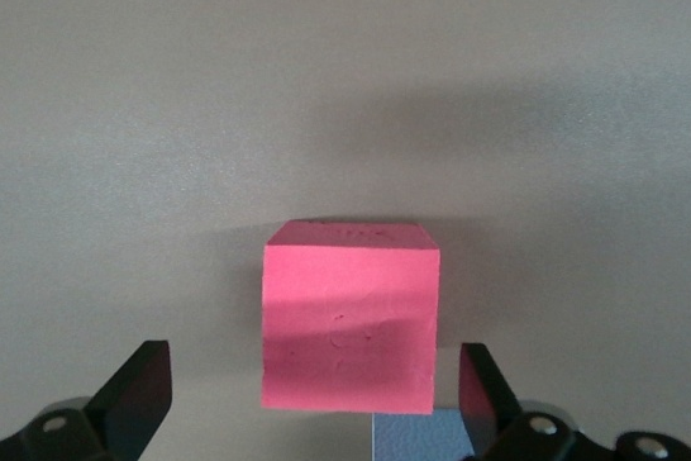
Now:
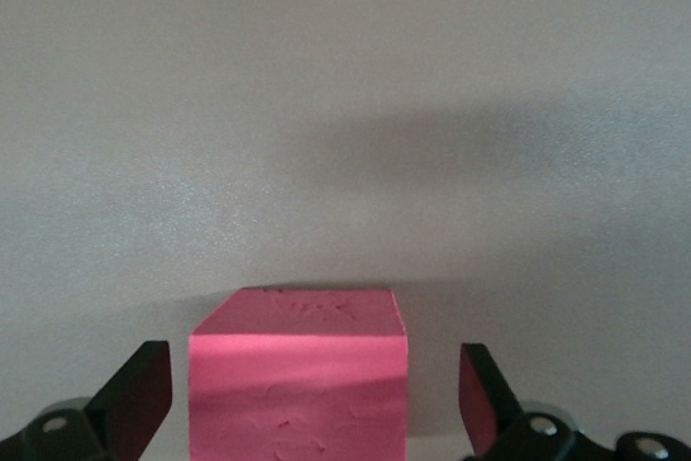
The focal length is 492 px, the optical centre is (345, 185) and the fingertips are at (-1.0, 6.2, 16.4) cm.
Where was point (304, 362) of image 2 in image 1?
[356, 269]
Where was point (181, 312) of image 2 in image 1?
[239, 239]
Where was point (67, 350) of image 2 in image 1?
[139, 269]
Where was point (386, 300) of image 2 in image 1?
[416, 230]
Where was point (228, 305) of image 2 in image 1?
[284, 230]
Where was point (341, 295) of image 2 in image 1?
[376, 226]
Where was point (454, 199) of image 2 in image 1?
[472, 154]
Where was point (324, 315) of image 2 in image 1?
[368, 237]
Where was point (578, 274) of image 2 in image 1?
[579, 215]
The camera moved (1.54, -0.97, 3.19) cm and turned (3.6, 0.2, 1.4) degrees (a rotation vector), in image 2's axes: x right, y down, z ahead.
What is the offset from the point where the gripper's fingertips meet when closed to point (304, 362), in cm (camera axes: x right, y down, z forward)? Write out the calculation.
Match in image 1: (356, 269)
Lens distortion: small
Corrected for the turn = (356, 269) rotated by (-3.6, -0.2, -1.4) degrees = (357, 301)
Shift in y = 301 - 362 = -61 px
Pixels from centre = 301 - 185 = 116 px
Depth = (focal length * move down - pixels from centre * move ahead) / shift = (492 * (-0.97) - 116 * 3.19) / (-61) = (-477.24 - 370.04) / (-61) = -847.28 / (-61) = 13.9 cm
Right of the camera = (x - centre x) * depth / focal length = (304 - 345) * 13.9 / 492 = -1.2 cm
Down from the camera = (y - centre y) * depth / focal length = (362 - 185) * 13.9 / 492 = 5.0 cm
From the fingertips = (right, down, depth) - fingertips = (-1.2, 5.0, 13.9) - (-1.0, 6.2, 16.4) = (-0.2, -1.2, -2.5) cm
Would closing now pinch that exact spot? maybe
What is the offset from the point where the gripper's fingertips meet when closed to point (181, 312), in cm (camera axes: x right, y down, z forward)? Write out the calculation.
Match in image 1: (239, 239)
Lens distortion: small
Corrected for the turn = (239, 239) rotated by (-3.6, -0.2, -1.4) degrees = (238, 273)
Shift in x = 238 - 181 = 57 px
Pixels from centre = 238 - 345 = -107 px
Depth = (focal length * move right - pixels from centre * move ahead) / shift = (492 * 1.54 - (-107) * 3.19) / 57 = (757.68 - (-341.33)) / 57 = 1099.01 / 57 = 19.3 cm
Right of the camera = (x - centre x) * depth / focal length = (181 - 345) * 19.3 / 492 = -6.4 cm
Down from the camera = (y - centre y) * depth / focal length = (312 - 185) * 19.3 / 492 = 5.0 cm
From the fingertips = (right, down, depth) - fingertips = (-6.4, 5.0, 19.3) - (-1.0, 6.2, 16.4) = (-5.4, -1.2, 2.9) cm
Would closing now pinch that exact spot? no
